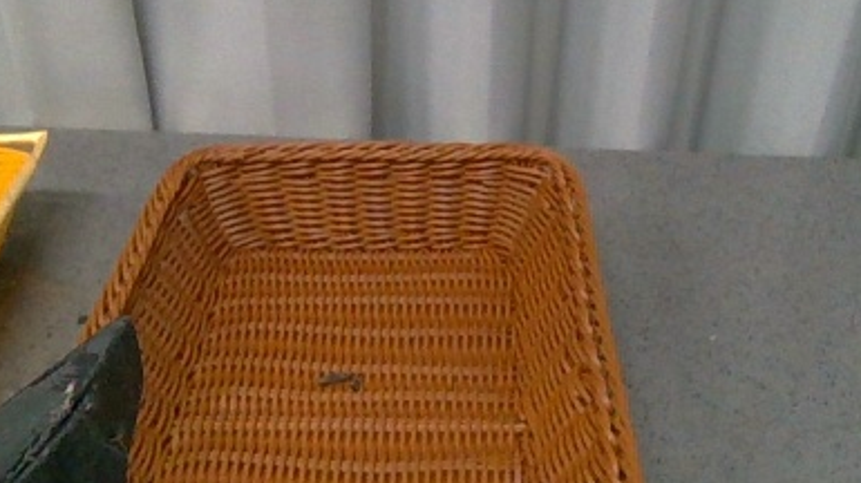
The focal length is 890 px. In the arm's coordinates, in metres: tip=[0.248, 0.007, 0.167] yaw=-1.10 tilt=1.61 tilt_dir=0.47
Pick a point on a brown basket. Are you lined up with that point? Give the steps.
Brown basket: pixel (383, 470)
Where the gripper would land if lowered vertically: below the image
Offset right in the image ≈ -0.031 m
Offset up in the image ≈ 0.212 m
Image right, in the arm's axes = (cos(yaw), sin(yaw)) = (cos(-1.10), sin(-1.10)) = (0.454, -0.891)
Image up, in the arm's axes = (-sin(yaw), cos(yaw)) = (0.891, 0.454)
Move = offset right × image right + offset up × image up = -0.031 × (0.454, -0.891) + 0.212 × (0.891, 0.454) = (0.175, 0.124) m
Goal = tip + move = (0.248, 0.007) + (0.175, 0.124) = (0.423, 0.131) m
Distance to move = √(0.175² + 0.124²) = 0.214 m
Lined up (within 0.02 m)? 0.214 ≥ 0.02, so no
